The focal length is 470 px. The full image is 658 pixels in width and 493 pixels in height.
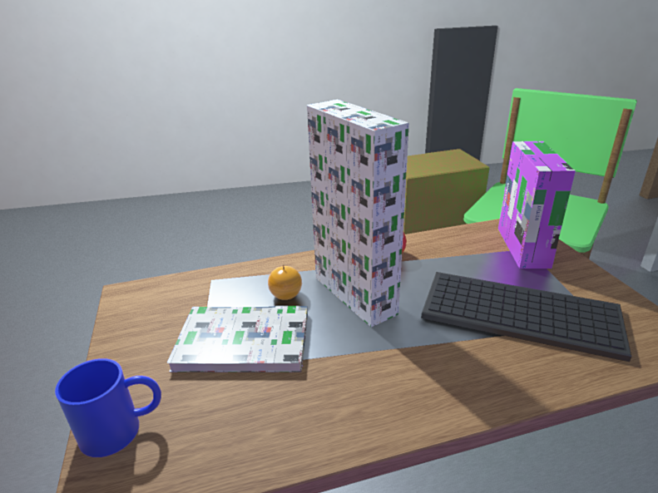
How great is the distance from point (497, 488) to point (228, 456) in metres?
1.05

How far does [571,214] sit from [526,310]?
1180 millimetres

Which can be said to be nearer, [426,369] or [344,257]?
[426,369]

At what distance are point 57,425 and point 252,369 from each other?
124.6 cm

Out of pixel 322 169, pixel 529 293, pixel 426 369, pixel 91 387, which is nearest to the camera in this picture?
pixel 91 387

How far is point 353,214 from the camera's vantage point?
2.333 ft

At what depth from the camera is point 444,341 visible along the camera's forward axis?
73.4 cm

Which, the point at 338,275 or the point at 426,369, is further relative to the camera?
the point at 338,275

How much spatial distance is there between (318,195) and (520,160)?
40.3 cm

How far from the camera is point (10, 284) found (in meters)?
2.30

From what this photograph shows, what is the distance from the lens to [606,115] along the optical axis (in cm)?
171.4

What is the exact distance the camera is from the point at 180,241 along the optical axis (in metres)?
2.63

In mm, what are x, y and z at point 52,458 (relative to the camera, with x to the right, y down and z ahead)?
(-848, 651, 1456)

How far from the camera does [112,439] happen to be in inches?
22.35

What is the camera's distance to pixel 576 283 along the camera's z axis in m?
0.85

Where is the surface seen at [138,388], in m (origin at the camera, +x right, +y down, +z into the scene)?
(-0.268, 0.200, 0.668)

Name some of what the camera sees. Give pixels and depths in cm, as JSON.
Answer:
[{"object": "mug", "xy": [104, 413], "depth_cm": 54.7}, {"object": "keyboard", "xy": [529, 315], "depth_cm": 75.5}, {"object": "box", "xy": [358, 204], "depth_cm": 68.9}, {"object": "book", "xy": [241, 340], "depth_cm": 72.2}]

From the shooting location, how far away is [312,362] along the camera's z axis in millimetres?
702
